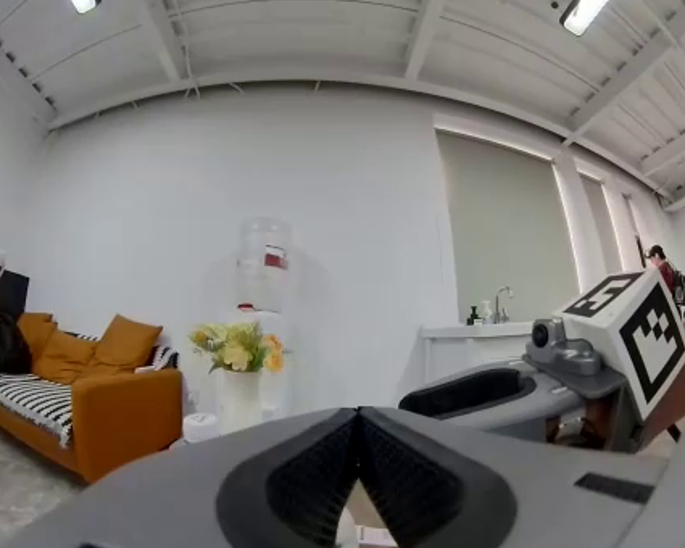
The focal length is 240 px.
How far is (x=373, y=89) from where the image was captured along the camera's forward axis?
6.182ft

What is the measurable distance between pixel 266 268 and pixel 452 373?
39.87 inches

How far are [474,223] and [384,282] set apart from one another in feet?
3.11

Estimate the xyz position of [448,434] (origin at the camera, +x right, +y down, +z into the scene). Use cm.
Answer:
(3.6, 5.5, 6.9)

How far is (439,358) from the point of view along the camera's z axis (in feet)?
3.91

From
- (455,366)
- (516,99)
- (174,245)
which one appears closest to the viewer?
(455,366)

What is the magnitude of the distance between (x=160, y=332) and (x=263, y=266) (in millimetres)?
796

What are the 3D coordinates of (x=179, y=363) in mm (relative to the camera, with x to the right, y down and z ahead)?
(-974, 523, 1256)

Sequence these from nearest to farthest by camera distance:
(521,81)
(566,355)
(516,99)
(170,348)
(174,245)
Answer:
(566,355) → (170,348) → (174,245) → (521,81) → (516,99)

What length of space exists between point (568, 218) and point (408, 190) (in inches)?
73.35

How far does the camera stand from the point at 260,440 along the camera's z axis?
71mm

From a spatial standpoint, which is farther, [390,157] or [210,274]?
[390,157]

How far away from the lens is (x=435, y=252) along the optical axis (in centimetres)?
151.9

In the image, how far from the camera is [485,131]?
193.0 centimetres

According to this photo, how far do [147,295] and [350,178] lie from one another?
1.55 m

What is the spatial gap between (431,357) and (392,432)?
4.423 ft

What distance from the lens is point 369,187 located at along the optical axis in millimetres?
1606

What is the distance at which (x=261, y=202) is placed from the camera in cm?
153.6

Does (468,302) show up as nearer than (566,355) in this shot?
No

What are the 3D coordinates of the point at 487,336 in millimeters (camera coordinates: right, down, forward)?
(570, 243, 848)

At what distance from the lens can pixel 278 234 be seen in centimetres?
121.3

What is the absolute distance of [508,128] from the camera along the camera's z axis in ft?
6.26

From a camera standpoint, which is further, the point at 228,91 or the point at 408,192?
the point at 228,91
